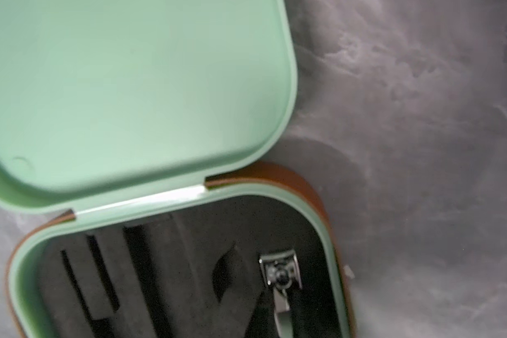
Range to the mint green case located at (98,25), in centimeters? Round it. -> 8
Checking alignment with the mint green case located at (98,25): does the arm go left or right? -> left
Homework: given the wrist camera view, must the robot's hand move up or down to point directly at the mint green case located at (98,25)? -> up
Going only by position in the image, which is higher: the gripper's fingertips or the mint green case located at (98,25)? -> the mint green case located at (98,25)
